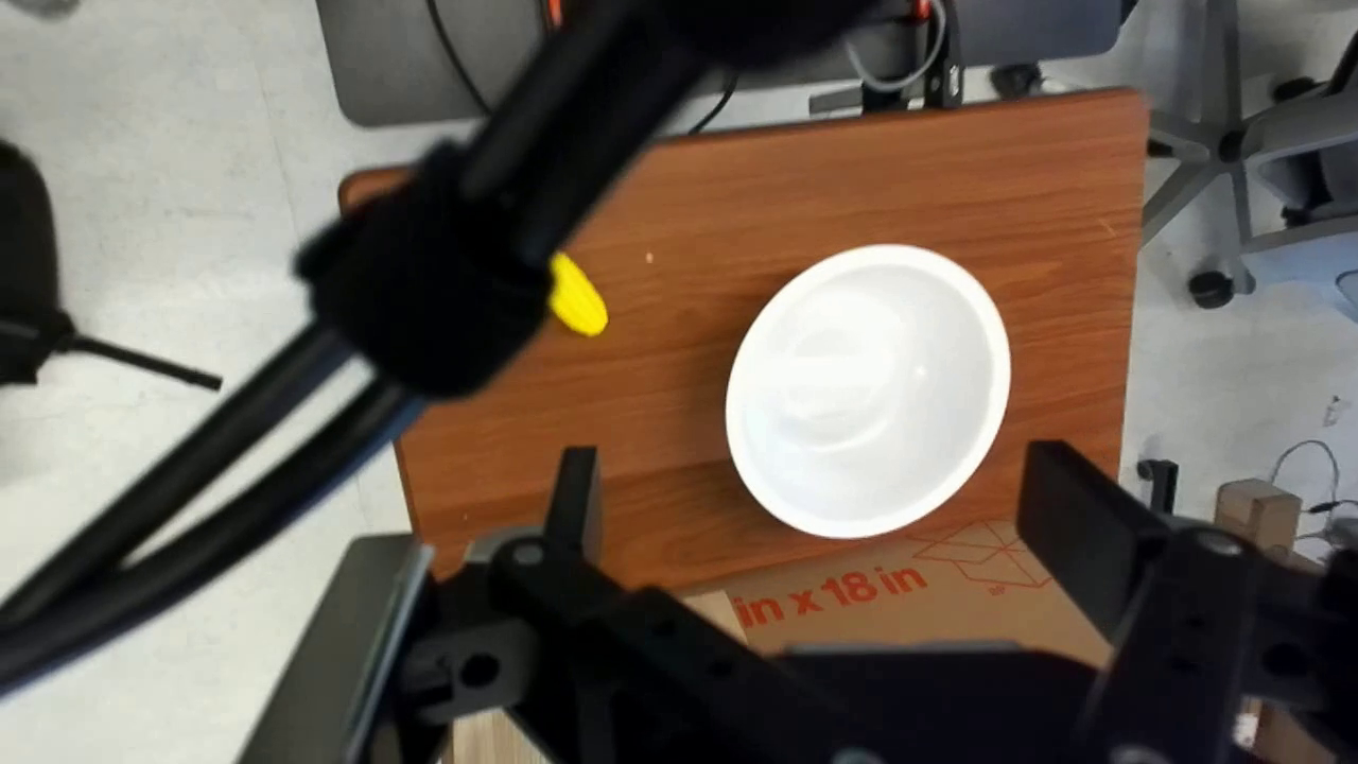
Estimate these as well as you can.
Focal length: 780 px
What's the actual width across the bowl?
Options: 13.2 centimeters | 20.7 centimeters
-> 20.7 centimeters
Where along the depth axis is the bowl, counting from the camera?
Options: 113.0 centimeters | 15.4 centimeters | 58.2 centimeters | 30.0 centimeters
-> 58.2 centimeters
